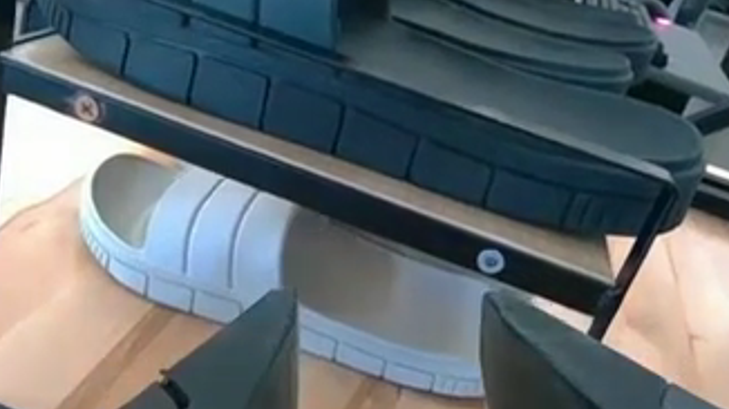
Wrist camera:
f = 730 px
Measured from the camera, the spot at (146, 141) is 21.9 centimeters away.
The real-world distance between the spot at (258, 54) and the spot at (367, 141) is approximately 4.1 centimeters.
The camera sees the spot at (510, 130) at a depth of 20.7 centimeters.
In camera coordinates, the spot at (466, 211) has a depth of 21.9 centimeters.
Relative to the camera, the spot at (551, 233) sits at a depth of 22.2 centimeters.
